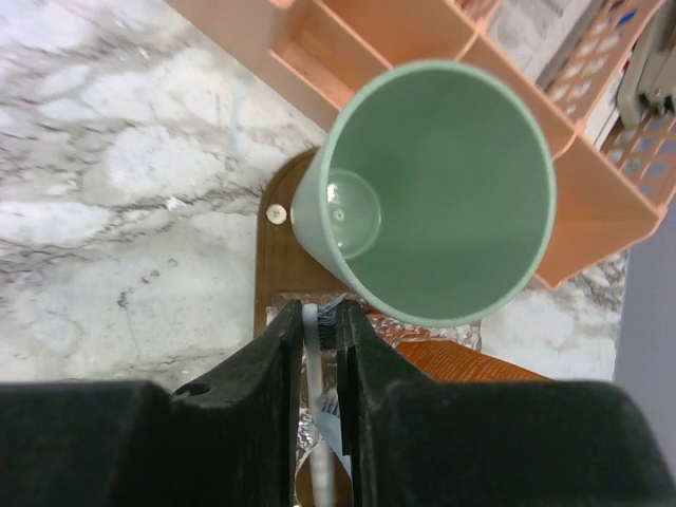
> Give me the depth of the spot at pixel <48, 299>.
approx. 23.7 centimeters
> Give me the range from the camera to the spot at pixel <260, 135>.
approx. 26.8 centimeters
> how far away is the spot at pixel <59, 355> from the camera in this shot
approx. 24.0 centimeters
